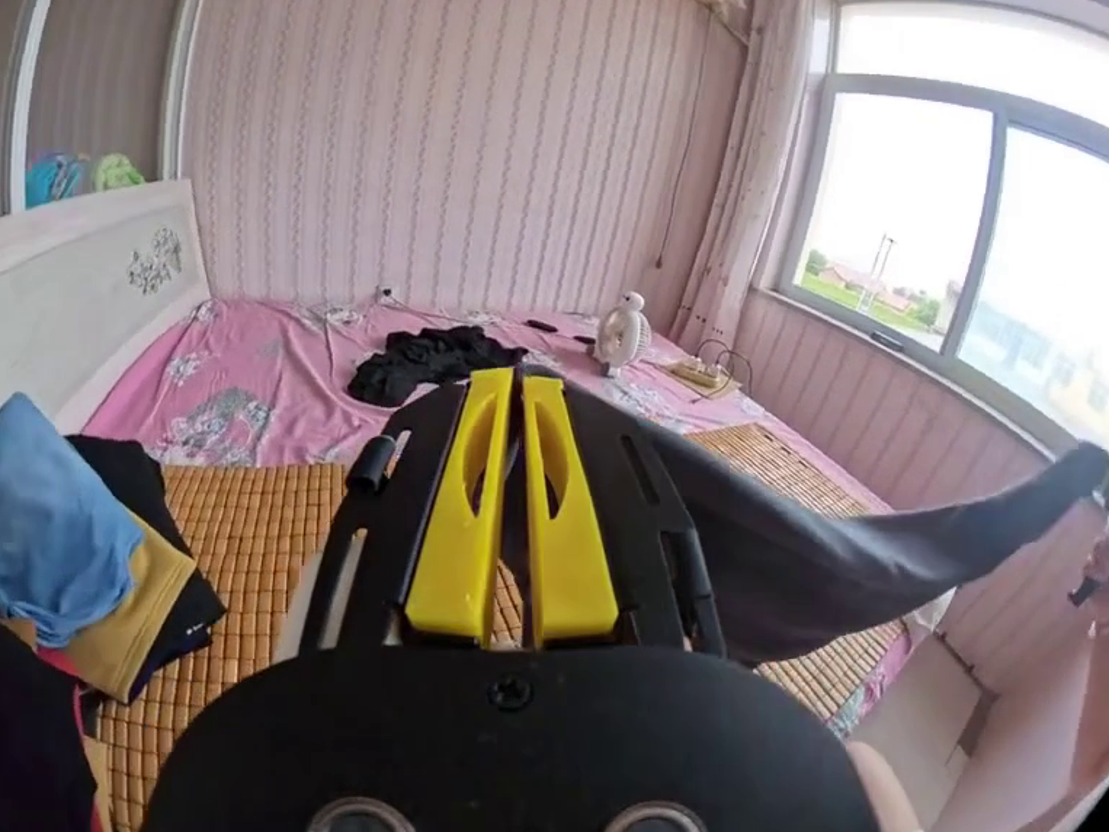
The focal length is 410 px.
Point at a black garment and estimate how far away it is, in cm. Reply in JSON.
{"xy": [432, 357], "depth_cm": 148.4}
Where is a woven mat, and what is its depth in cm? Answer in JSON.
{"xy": [259, 517], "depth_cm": 74.5}
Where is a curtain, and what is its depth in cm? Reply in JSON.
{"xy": [755, 140], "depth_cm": 205.1}
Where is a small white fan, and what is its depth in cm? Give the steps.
Pixel: (622, 335)
Edge pixels: (596, 360), (644, 315)
Apparent size = √((644 - 596)² + (360 - 315)²) = 66 px
Real size ≈ 28.7 cm
Depth = focal length × real size / apparent size = 410 × 28.7 / 66 = 178.3 cm
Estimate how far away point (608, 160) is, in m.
2.110
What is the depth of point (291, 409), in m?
1.111
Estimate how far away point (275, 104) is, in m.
1.452
